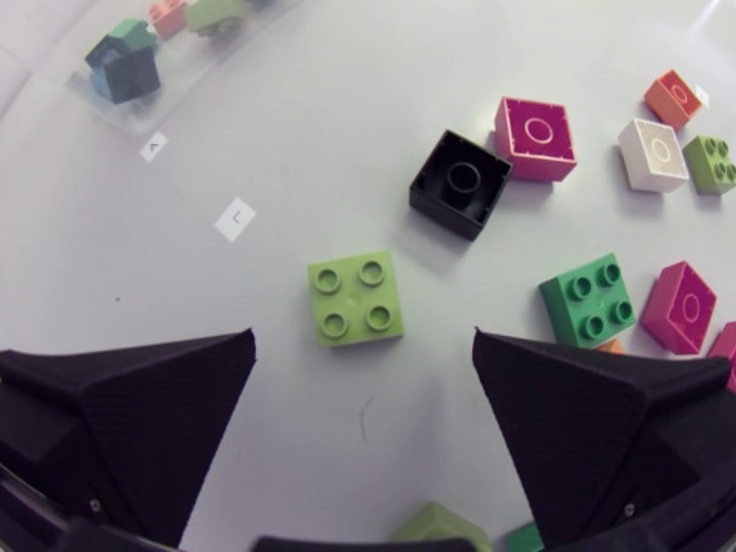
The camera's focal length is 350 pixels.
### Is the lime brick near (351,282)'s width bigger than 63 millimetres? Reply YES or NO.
NO

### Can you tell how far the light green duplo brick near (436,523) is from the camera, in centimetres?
9.9 centimetres

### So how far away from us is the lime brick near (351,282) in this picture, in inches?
4.9 inches

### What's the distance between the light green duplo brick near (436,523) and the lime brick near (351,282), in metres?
0.099 metres

